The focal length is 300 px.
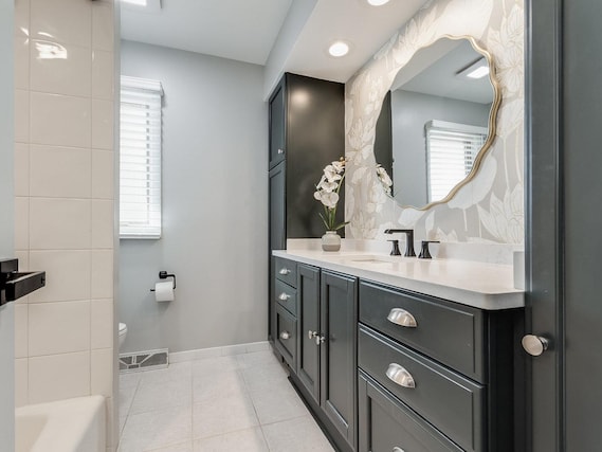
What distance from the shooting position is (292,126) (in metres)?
2.25

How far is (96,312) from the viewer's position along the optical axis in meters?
1.23

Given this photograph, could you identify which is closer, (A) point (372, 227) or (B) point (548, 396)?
(B) point (548, 396)

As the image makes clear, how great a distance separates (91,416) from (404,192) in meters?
1.77

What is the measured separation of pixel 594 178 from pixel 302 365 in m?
1.57

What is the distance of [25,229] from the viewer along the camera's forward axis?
114cm

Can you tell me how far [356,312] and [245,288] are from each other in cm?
159

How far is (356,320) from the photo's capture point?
1174 mm

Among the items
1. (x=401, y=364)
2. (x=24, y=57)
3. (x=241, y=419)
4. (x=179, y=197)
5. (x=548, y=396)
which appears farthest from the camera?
(x=179, y=197)

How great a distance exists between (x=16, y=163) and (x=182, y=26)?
161 centimetres

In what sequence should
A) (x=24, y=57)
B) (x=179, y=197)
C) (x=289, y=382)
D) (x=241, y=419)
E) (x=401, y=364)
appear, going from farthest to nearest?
(x=179, y=197), (x=289, y=382), (x=241, y=419), (x=24, y=57), (x=401, y=364)

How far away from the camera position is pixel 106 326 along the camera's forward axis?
4.06 feet

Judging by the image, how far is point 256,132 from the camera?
2.64 m

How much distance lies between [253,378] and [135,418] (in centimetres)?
74

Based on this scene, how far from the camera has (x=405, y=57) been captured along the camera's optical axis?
176 centimetres

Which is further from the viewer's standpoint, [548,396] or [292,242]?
[292,242]

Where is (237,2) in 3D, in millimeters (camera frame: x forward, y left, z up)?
(1961, 415, 1455)

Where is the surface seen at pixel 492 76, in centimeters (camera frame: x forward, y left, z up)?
(124, -78, 61)

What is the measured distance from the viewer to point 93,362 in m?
1.22

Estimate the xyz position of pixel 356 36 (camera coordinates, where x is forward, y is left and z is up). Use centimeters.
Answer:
(185, -33, 115)

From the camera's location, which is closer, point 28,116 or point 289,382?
point 28,116

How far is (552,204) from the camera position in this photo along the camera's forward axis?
67 centimetres

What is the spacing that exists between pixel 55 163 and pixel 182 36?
5.31 ft
